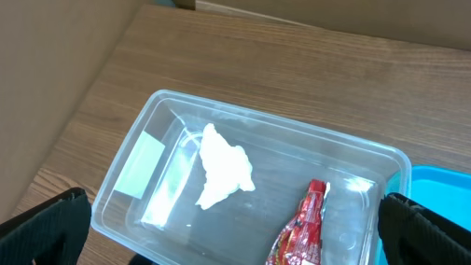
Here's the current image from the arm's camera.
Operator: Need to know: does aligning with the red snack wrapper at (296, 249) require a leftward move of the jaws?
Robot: no
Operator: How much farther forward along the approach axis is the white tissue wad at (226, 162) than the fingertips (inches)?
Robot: 9.7in
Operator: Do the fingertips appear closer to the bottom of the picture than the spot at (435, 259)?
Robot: no
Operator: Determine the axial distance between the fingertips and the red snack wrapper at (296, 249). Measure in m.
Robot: 0.163m
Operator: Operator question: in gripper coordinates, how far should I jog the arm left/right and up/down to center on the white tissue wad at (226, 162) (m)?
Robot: 0.012m left, then 0.176m down
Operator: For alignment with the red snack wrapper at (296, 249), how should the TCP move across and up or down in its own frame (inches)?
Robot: 2.7in right, then 9.2in down
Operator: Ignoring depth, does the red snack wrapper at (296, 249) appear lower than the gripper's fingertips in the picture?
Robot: yes
